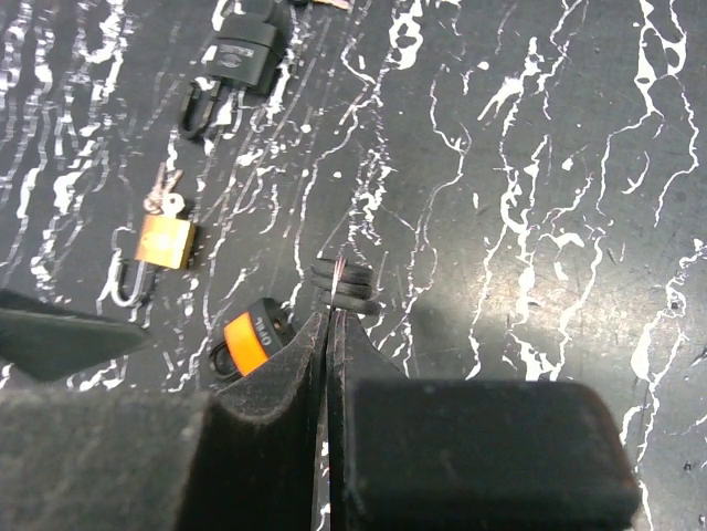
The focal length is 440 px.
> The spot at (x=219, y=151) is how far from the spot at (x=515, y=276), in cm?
25.4 cm
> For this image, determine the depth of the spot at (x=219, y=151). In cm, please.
36.2 cm
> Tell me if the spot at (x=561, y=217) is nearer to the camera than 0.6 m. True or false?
True
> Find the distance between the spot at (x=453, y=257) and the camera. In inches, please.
11.3 in
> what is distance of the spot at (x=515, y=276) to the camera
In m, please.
0.273 m
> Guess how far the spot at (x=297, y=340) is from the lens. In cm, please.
11.0 cm
